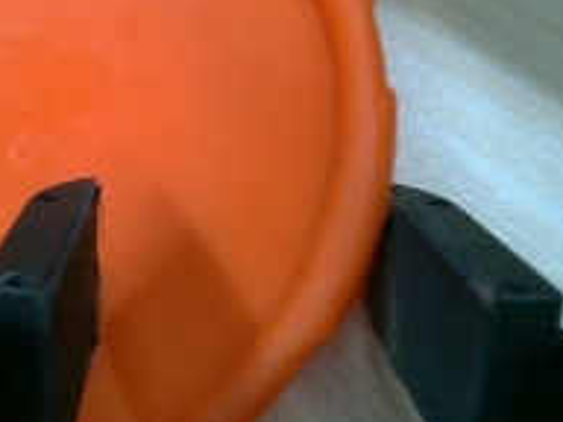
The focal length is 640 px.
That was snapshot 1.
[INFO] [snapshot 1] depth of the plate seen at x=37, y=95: 118 mm
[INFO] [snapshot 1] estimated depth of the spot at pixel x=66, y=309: 70 mm
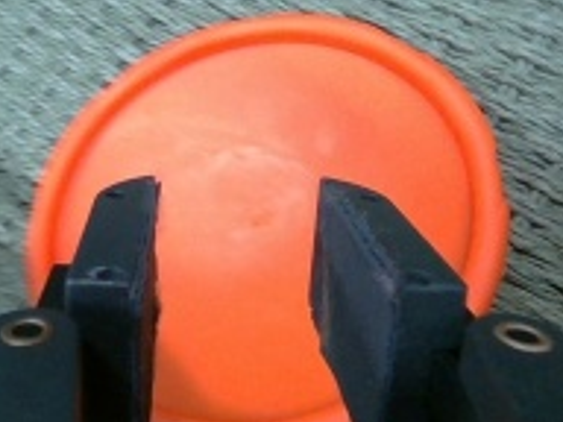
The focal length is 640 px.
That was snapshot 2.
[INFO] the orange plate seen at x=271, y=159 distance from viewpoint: 210 mm
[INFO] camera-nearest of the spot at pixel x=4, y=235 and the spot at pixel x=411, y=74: The spot at pixel x=411, y=74
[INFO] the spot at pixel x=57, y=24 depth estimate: 256 mm
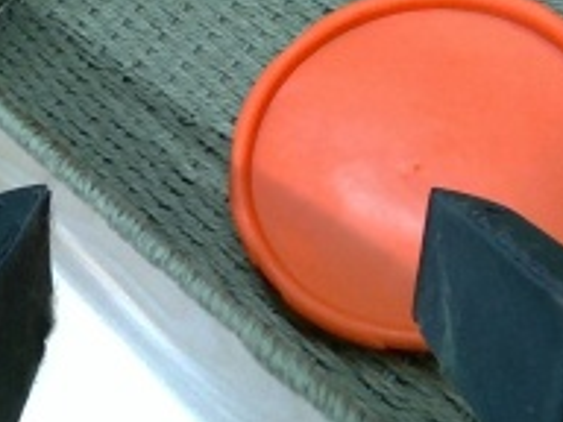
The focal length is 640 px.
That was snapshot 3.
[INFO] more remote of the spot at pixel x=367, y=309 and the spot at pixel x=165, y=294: The spot at pixel x=165, y=294
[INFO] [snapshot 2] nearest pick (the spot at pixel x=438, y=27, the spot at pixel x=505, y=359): The spot at pixel x=505, y=359
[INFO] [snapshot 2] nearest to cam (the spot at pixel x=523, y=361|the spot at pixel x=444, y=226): The spot at pixel x=523, y=361
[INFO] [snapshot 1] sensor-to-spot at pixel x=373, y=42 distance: 91 mm
